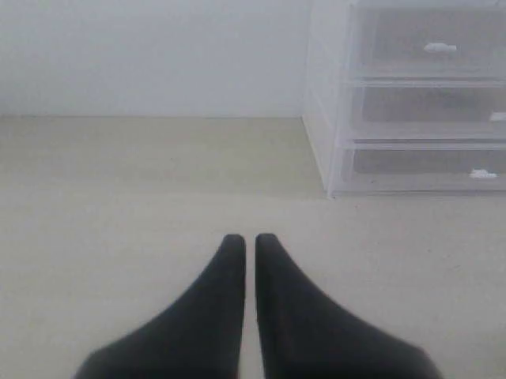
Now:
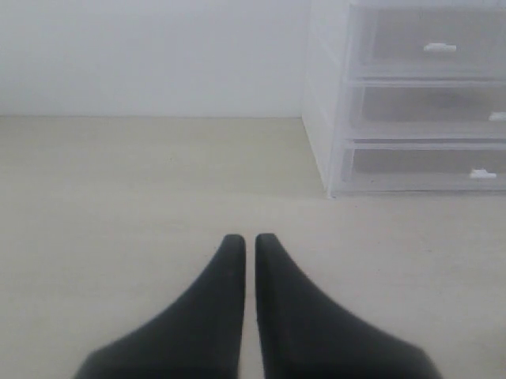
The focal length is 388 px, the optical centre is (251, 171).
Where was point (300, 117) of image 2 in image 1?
[300, 117]
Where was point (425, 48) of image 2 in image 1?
[425, 48]
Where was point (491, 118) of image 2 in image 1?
[492, 119]
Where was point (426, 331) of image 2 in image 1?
[426, 331]
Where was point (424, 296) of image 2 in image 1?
[423, 297]
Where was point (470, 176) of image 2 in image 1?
[471, 176]
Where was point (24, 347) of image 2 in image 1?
[23, 347]
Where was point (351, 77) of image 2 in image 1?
[351, 77]
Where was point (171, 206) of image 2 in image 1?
[171, 206]
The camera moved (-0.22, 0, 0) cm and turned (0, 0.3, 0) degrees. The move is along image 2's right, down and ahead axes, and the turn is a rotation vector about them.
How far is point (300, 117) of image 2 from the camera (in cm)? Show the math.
Match in image 1: (300, 117)
Lens distortion: small
Corrected for the turn = (300, 117) rotated by (0, -0.3, 0) degrees = (298, 117)
Parallax in x = 298 − 300 = -2 px, too small to triangulate
Estimated depth ≈ 68.1 cm
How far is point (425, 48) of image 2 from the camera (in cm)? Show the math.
Match in image 1: (425, 48)
Lens distortion: small
Corrected for the turn = (425, 48) rotated by (0, -0.3, 0) degrees = (423, 48)
Parallax in x = 423 − 425 = -2 px, too small to triangulate
Estimated depth ≈ 39.5 cm
